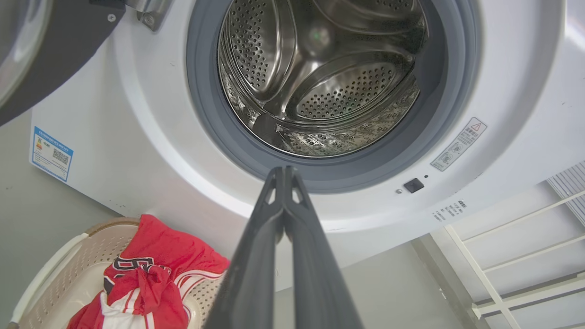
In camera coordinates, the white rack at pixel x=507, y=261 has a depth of 196.3 cm.
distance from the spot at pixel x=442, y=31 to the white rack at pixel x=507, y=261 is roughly 259.0 cm
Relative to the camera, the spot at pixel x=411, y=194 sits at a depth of 37.7 cm.
